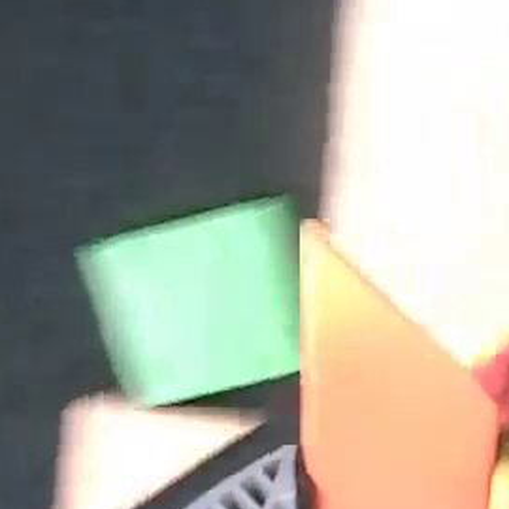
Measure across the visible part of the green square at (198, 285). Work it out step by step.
Physical size ~ 3.5 cm
Endpoints: (181, 218), (224, 388)
Size in the image = sqrt((224 - 181)**2 + (388 - 218)**2) = 175 px
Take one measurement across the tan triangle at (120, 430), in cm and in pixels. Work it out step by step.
Physical size ~ 2.4 cm
Endpoints: (97, 395), (159, 489)
Size in the image = sqrt((159 - 97)**2 + (489 - 395)**2) = 113 px
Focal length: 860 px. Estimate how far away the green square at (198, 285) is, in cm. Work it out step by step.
Depth = focal length * physical size / size in the image = 860 * 3.5 / 175 = 17.2 cm
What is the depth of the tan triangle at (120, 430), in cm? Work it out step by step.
Depth = focal length * physical size / size in the image = 860 * 2.4 / 113 = 18.3 cm
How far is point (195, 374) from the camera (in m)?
0.174
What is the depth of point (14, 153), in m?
0.166
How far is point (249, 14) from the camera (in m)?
0.159
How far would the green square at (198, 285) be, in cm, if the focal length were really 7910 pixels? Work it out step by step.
Depth = focal length * physical size / size in the image = 7910 * 3.5 / 175 = 158.2 cm
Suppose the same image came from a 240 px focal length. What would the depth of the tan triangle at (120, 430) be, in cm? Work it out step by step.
Depth = focal length * physical size / size in the image = 240 * 2.4 / 113 = 5.1 cm
